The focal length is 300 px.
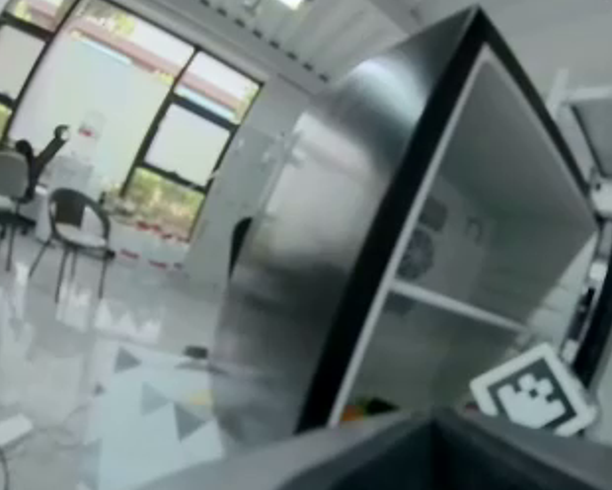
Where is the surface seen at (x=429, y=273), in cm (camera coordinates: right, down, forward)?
(19.6, 4.6, 45.2)

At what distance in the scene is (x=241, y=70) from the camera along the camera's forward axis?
355.5cm

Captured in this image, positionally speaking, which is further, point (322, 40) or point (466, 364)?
point (322, 40)

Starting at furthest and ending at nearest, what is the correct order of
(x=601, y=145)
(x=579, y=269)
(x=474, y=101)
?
(x=601, y=145), (x=579, y=269), (x=474, y=101)

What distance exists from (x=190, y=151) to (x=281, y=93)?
1.25m

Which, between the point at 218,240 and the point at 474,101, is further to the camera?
the point at 218,240

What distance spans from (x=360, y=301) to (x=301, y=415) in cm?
8.5

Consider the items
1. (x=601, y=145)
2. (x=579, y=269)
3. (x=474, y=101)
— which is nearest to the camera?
(x=474, y=101)

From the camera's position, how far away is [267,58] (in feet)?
11.16

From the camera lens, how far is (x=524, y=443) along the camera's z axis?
2.25 inches

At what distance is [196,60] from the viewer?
3407 millimetres

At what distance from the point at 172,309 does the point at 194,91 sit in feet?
7.81

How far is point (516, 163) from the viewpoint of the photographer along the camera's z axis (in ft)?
0.94

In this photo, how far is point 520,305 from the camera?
395mm

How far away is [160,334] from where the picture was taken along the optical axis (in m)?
2.39

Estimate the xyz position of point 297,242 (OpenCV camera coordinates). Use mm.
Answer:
(-8, -3, 276)

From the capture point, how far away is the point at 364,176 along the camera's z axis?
0.678ft

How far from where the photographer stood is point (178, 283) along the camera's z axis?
3.39 m

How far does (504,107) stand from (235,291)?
15.51 inches

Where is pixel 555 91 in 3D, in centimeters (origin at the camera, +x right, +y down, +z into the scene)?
(82.7, -58.9, 74.4)

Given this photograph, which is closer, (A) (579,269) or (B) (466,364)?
(A) (579,269)

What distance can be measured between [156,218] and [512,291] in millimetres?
3843

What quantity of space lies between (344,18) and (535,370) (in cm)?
307.0
